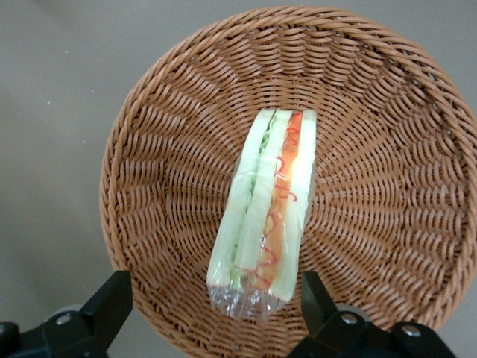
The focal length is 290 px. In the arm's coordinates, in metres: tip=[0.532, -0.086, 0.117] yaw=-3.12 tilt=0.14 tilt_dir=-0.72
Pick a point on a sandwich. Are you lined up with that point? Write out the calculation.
Sandwich: at (264, 215)
Spot straight below the gripper: (219, 275)
Offset right in the image ≈ 0.026 m
Offset up in the image ≈ 0.031 m
Image right, in the arm's axes = (cos(yaw), sin(yaw)) = (cos(-3.12), sin(-3.12)) = (-1.000, -0.022)
Image up, in the arm's axes = (-sin(yaw), cos(yaw)) = (0.022, -1.000)
Move = offset right × image right + offset up × image up = 0.026 × (-1.000, -0.022) + 0.031 × (0.022, -1.000) = (-0.025, -0.032) m
Goal = tip + move = (0.532, -0.086) + (-0.025, -0.032) = (0.507, -0.118) m
Distance to move = √((-0.025)² + (-0.032)²) = 0.041 m
Lined up (within 0.02 m)? 0.041 ≥ 0.02, so no
